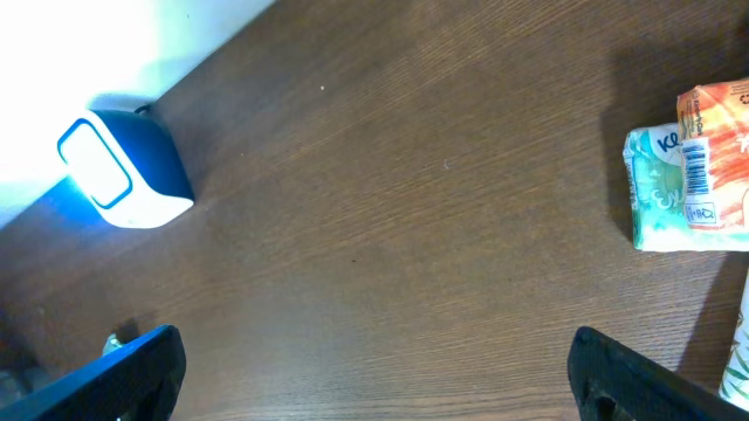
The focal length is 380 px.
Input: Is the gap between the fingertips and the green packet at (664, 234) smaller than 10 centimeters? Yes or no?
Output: no
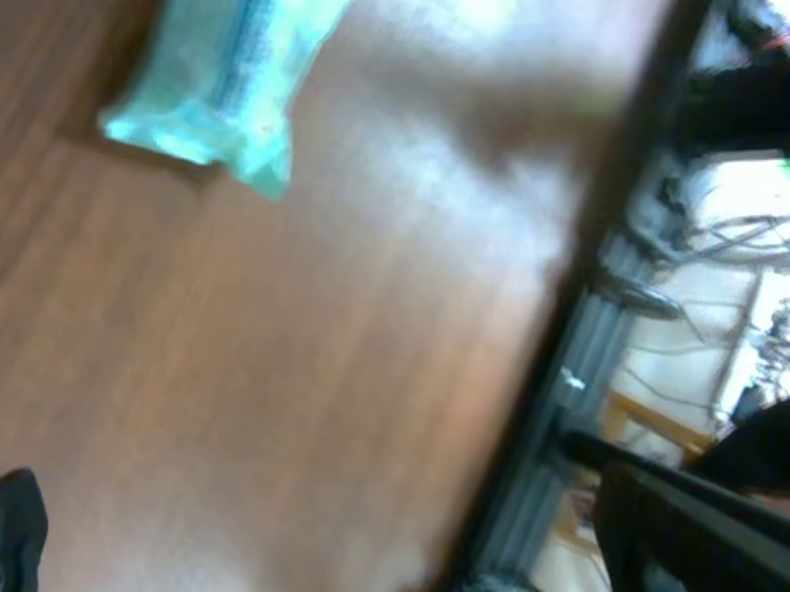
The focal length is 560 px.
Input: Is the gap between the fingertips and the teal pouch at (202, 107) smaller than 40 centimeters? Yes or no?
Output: yes
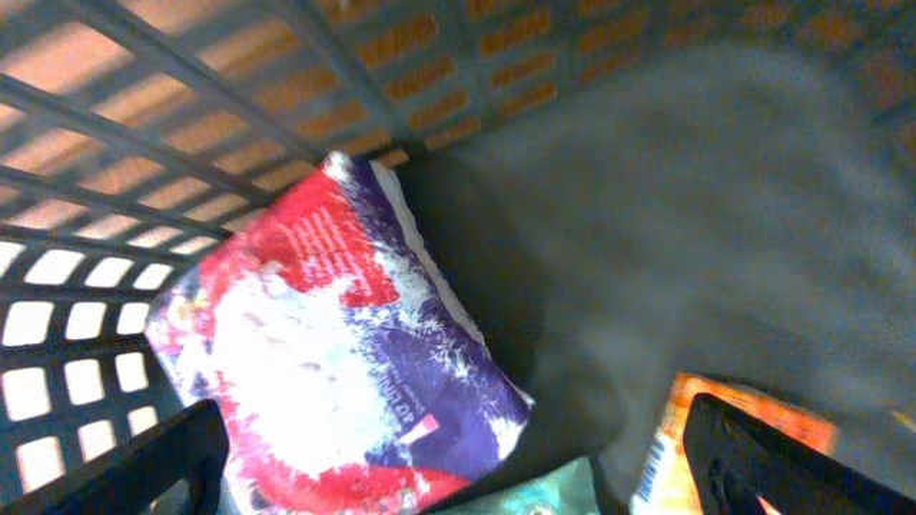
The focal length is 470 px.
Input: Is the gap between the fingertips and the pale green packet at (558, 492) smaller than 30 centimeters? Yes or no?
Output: yes
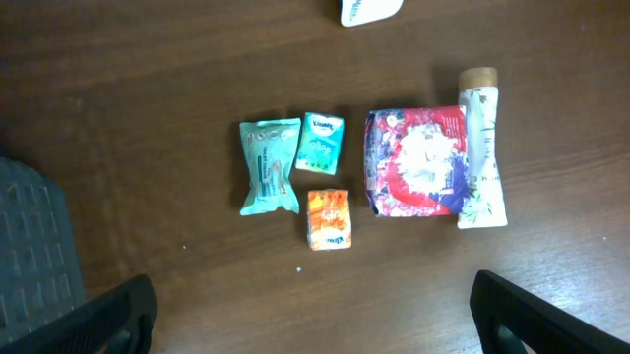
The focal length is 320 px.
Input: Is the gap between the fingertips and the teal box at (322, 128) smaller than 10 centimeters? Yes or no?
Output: no
